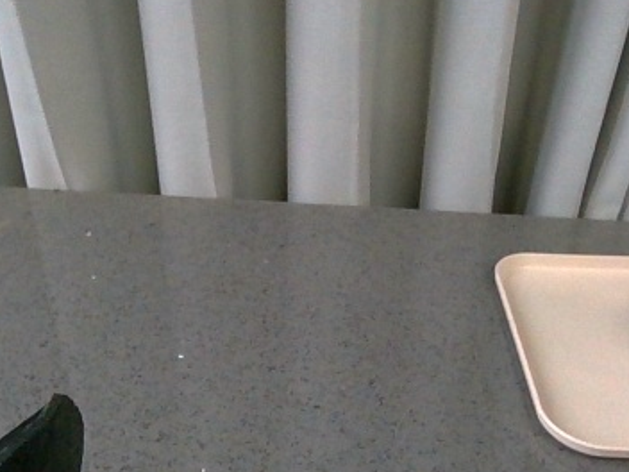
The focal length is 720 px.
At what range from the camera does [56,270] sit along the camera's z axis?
58.5cm

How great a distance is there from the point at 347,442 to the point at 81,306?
0.789 feet

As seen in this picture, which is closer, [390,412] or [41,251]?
[390,412]

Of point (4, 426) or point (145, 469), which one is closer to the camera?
point (145, 469)

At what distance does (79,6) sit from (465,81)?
350 millimetres

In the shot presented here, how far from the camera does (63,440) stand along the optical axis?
91mm

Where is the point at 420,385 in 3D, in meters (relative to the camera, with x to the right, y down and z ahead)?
(0.069, 0.098, 0.464)

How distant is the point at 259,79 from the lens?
2.242 feet

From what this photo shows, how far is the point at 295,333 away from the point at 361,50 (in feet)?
0.855

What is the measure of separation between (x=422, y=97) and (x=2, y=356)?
43.1 centimetres

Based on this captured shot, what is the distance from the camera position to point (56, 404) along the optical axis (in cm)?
9.4

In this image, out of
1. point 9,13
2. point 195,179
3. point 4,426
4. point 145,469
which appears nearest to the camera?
point 145,469

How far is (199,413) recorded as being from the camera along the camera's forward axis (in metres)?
0.437

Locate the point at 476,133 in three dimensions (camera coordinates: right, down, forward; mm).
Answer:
(146, -92, 654)

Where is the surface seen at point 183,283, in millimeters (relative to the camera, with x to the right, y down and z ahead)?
(-106, 38, 572)

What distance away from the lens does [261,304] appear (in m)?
0.545

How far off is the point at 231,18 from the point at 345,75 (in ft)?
0.373

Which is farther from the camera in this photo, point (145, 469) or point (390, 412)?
point (390, 412)

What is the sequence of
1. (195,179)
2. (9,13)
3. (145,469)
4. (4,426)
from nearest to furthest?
(145,469)
(4,426)
(9,13)
(195,179)

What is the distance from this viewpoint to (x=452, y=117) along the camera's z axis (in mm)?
653

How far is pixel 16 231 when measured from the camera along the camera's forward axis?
2.115 feet

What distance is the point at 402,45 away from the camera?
65.1cm

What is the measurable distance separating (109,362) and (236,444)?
0.121 meters
